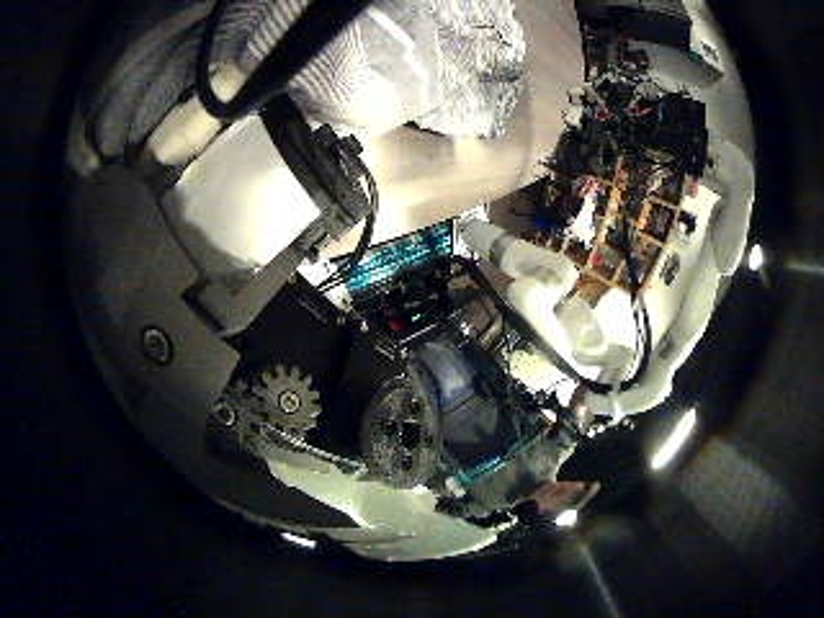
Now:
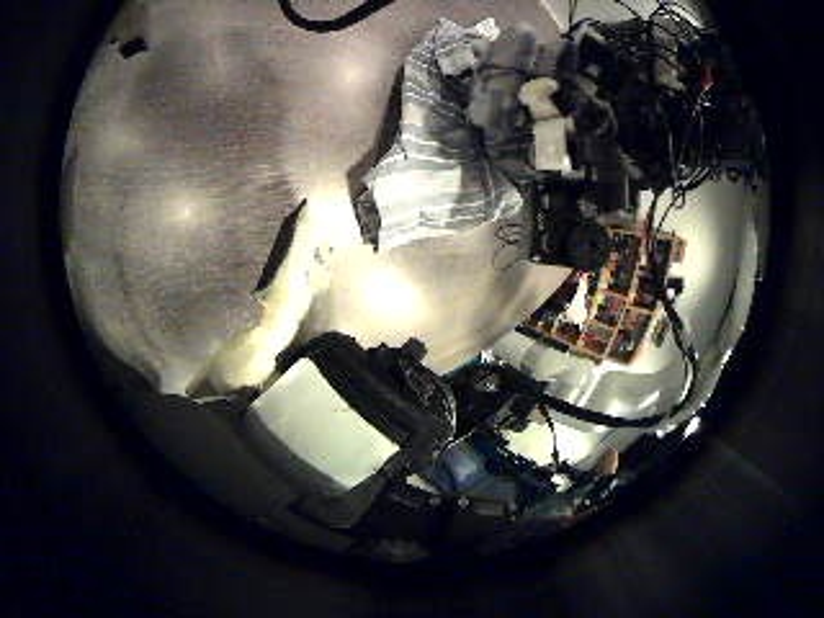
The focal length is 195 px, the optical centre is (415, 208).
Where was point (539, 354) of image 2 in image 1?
[508, 243]
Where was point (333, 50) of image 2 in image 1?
out of view
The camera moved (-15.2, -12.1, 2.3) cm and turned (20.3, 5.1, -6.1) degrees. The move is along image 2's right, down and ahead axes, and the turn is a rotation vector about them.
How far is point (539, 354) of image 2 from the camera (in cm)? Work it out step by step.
In image 1: (508, 243)
Lens distortion: too large to triangulate
Depth by eye ~ 36.5 cm
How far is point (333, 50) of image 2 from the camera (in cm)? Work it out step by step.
In image 1: out of view, so can't triangulate
Depth by eye ~ 14.9 cm
